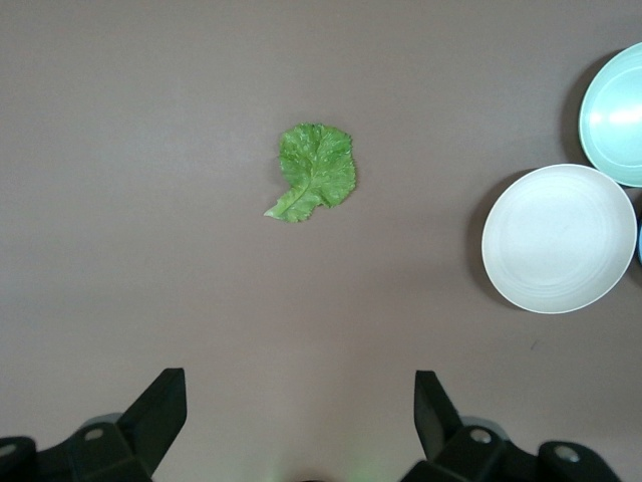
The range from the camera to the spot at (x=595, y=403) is 0.65 m.
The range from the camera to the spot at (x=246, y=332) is 0.65 m.
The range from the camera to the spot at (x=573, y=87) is 0.56 m.
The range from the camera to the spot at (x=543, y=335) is 0.63 m.
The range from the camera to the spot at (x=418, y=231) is 0.61 m.
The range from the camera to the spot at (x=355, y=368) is 0.66 m.
